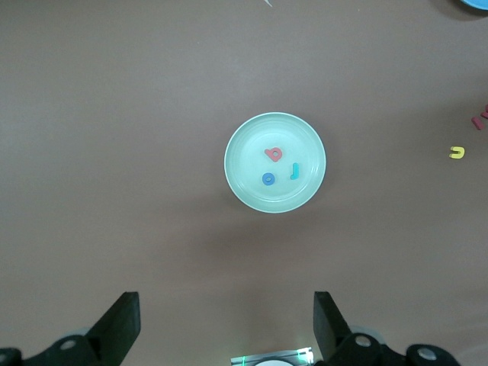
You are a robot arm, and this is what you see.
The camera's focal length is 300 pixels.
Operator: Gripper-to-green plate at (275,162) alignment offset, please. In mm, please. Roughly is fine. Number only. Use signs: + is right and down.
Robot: (+68, -73)
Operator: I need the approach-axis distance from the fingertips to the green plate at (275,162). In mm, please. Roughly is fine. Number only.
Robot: 438
